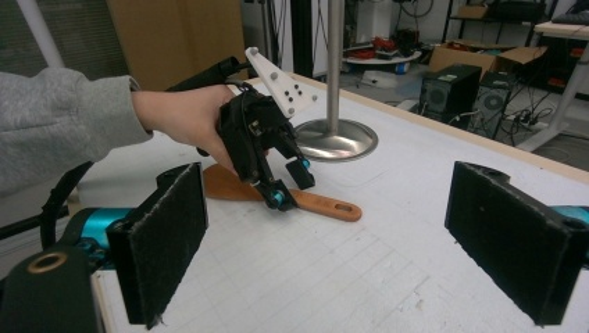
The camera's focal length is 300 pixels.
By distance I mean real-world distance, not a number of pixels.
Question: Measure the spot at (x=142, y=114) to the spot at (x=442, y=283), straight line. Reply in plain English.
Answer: The spot at (x=142, y=114) and the spot at (x=442, y=283) are 0.325 m apart.

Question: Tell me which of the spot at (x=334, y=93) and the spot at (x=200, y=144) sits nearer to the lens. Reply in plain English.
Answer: Of the spot at (x=200, y=144) and the spot at (x=334, y=93), the one nearer the lens is the spot at (x=200, y=144).

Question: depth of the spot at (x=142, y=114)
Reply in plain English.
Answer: The spot at (x=142, y=114) has a depth from the camera of 0.304 m.

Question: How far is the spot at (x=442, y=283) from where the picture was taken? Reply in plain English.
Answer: The z-distance from the camera to the spot at (x=442, y=283) is 0.260 m.

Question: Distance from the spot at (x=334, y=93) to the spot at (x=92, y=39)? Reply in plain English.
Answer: The spot at (x=334, y=93) lies at a distance from the spot at (x=92, y=39) of about 2.194 m.

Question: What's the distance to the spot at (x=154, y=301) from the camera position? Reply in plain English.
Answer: The camera depth at the spot at (x=154, y=301) is 0.067 m.

